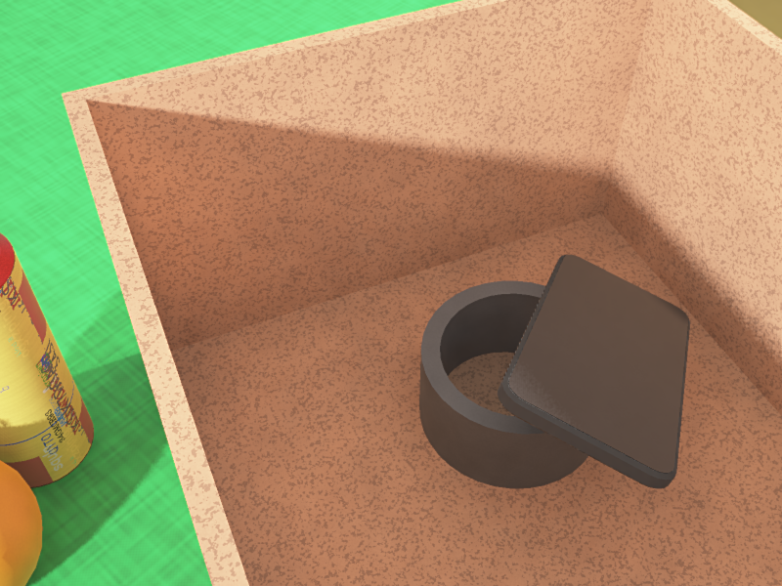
Calculate the distance from the phone at (x=603, y=371) to pixel (x=256, y=340). (Unit: cm) No need to be exact. Number only.
20
Going by depth from the camera, is pixel (x=206, y=232) the nearer one relative to the phone at (x=603, y=371)? (yes/no)
No
what depth is pixel (x=195, y=259) at
(Unit: cm) No need to be exact. Number only.
44
Does pixel (x=232, y=555) lie farther from the camera than pixel (x=256, y=340)? (yes/no)
No
i need the depth for pixel (x=268, y=247)
(Unit: cm) No need to be exact. Number only.
46
How far is pixel (x=324, y=349) from where the picture was taken? (Unit: cm) No need to be exact. Number only.
48
So how far is pixel (x=232, y=555) from pixel (x=324, y=349)? (Unit: cm) No need to be exact. Number only.
26
